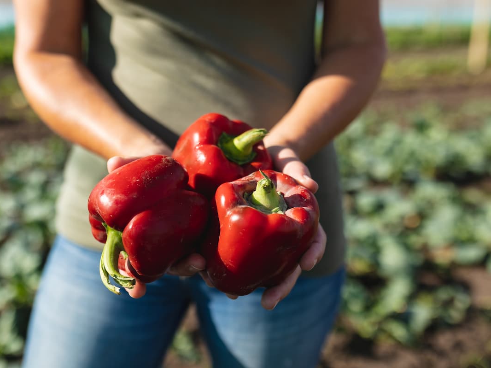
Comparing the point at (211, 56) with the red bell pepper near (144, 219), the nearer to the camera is the red bell pepper near (144, 219).
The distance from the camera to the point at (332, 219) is 847mm.
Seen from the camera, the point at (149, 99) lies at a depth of 817mm.
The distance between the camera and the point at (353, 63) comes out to 843mm.
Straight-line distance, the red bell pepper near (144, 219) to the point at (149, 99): 182mm.
